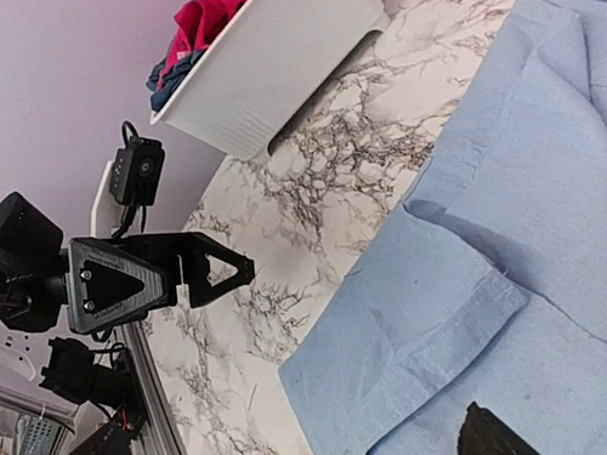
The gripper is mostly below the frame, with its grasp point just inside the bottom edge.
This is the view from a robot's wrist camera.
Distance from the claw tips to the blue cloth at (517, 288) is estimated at 19cm.
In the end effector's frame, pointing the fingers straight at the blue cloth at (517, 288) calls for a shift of 14cm to the right and 4cm down.
